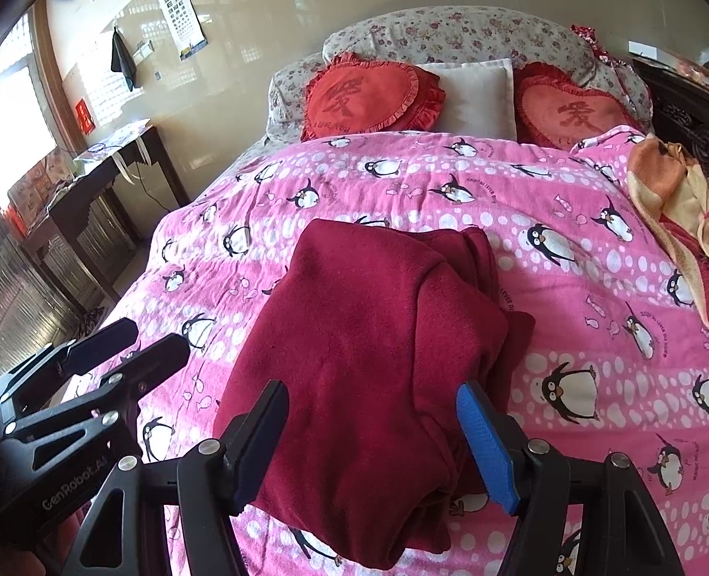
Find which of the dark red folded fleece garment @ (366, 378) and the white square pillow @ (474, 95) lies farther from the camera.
white square pillow
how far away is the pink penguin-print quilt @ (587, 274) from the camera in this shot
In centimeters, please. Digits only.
21.9
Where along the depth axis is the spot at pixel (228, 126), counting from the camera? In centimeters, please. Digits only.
129.9
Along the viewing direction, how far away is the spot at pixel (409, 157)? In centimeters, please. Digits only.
39.0
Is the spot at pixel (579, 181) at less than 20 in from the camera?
yep
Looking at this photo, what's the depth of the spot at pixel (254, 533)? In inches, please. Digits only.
6.5
